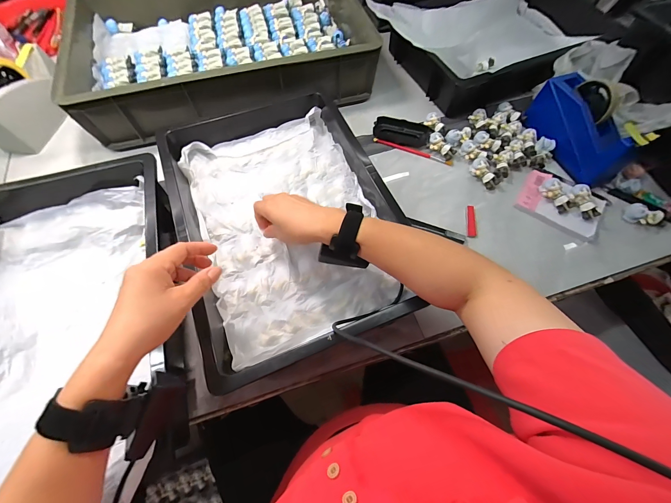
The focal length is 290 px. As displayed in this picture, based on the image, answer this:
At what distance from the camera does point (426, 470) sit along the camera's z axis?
0.21 m

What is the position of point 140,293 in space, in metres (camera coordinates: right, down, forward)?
(-0.164, 0.036, 0.245)

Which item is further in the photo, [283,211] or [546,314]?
[283,211]

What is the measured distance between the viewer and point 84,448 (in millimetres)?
206

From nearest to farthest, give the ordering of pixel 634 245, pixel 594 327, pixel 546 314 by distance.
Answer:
pixel 546 314
pixel 634 245
pixel 594 327

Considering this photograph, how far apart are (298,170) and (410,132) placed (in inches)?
9.48

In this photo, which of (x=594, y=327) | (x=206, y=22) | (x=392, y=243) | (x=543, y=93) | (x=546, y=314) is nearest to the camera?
(x=546, y=314)

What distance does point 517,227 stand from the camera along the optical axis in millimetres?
482

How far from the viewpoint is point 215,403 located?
0.38 metres

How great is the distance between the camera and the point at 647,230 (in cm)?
42.2

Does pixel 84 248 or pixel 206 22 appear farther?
pixel 206 22

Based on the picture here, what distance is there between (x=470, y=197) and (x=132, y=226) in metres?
0.56

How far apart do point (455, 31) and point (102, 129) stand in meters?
0.77

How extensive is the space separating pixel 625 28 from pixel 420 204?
0.44 m

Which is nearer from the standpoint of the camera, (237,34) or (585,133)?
(585,133)

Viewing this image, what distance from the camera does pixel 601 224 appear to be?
1.456 ft

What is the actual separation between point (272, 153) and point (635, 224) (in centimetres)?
58.2

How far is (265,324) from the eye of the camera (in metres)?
0.39

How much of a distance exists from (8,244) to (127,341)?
1.300 ft

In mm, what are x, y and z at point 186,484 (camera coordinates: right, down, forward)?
(-388, 608, 755)

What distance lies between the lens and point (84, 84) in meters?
0.54

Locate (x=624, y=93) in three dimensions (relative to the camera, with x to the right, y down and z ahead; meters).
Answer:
(0.462, -0.253, 0.464)

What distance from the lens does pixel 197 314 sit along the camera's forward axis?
33.3 cm
